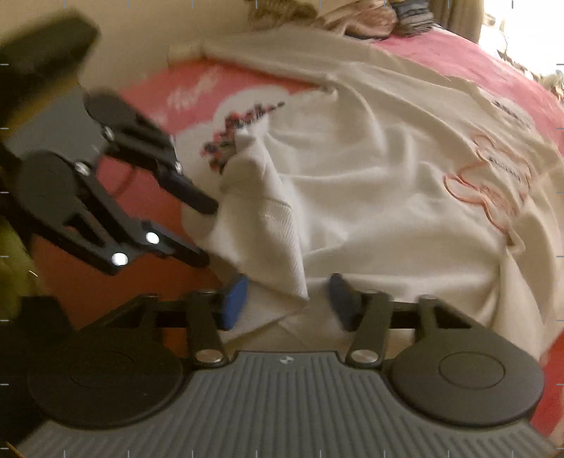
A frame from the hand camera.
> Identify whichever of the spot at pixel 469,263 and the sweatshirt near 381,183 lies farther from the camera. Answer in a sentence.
It's the sweatshirt near 381,183.
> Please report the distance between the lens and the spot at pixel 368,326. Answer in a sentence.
The camera is 7.3 cm from the spot at pixel 368,326.
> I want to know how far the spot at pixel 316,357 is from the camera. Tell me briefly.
Close to 6.2 cm.
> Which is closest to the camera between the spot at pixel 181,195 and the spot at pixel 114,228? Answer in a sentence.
The spot at pixel 114,228 is nearer the lens.
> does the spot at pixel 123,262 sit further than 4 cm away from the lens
Yes.
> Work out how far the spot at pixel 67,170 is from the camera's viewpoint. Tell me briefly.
10.0 cm from the camera.
